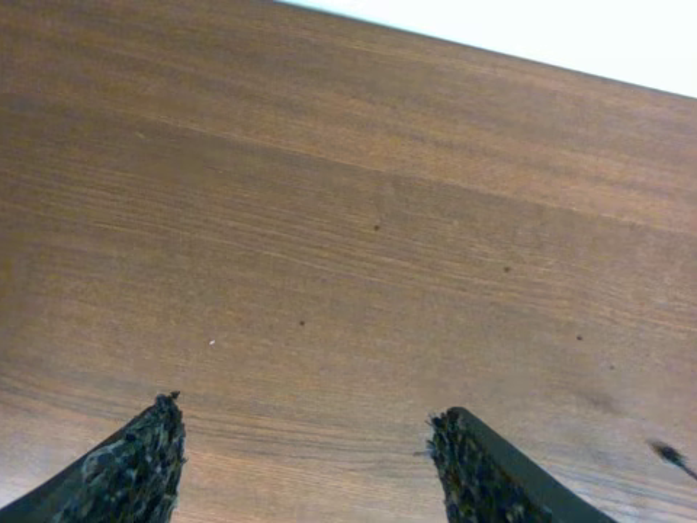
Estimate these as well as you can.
From the lens, the spot at pixel (x=686, y=231) is about 49.0 centimetres away.
Seen from the camera, the spot at pixel (x=35, y=254) lies at a depth of 40.1 centimetres.
The picture puts the spot at pixel (x=179, y=278) at a depth of 41.6 centimetres.
